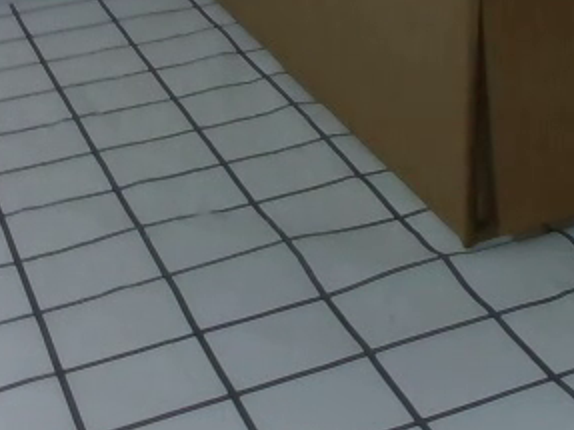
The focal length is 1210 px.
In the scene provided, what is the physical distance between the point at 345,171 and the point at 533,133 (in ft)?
0.310

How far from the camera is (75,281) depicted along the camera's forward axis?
0.449 m

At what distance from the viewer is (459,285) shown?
43.0 centimetres

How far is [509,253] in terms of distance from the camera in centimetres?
44.5

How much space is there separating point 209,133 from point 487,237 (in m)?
0.150

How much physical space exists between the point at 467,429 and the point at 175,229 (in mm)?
161

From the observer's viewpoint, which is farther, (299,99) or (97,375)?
(299,99)

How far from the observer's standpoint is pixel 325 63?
1.756ft

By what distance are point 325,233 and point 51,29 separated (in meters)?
0.262

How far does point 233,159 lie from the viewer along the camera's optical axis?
0.522m

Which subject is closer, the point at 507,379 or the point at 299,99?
the point at 507,379

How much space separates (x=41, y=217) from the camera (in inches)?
19.34

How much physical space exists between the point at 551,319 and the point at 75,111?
0.864 feet

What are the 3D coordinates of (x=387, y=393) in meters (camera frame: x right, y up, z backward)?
(0.032, -0.057, -0.381)

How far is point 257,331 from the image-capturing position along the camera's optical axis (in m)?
0.415

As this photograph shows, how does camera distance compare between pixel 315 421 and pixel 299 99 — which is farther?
pixel 299 99

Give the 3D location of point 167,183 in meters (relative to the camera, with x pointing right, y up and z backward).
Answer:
(-0.050, 0.013, -0.509)

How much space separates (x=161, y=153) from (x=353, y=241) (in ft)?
0.371

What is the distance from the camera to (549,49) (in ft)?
1.392

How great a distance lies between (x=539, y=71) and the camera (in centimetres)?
42.7

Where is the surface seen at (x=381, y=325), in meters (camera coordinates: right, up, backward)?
(0.032, -0.038, -0.412)
